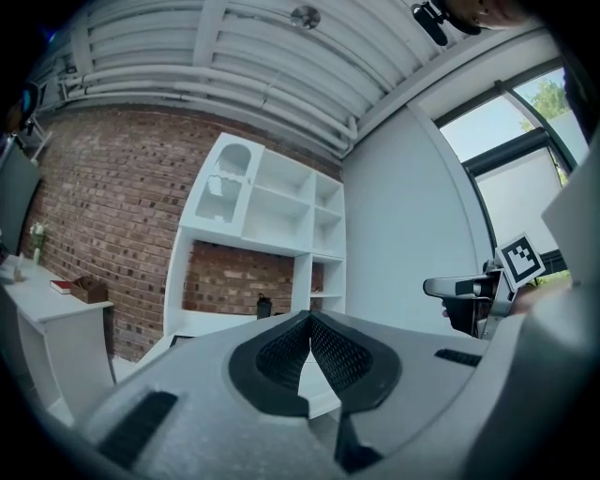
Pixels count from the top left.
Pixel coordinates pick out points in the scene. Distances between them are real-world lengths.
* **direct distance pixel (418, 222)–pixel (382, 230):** 297 mm.
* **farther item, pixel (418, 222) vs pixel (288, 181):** Pixel (288, 181).
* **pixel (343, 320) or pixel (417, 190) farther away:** Pixel (417, 190).
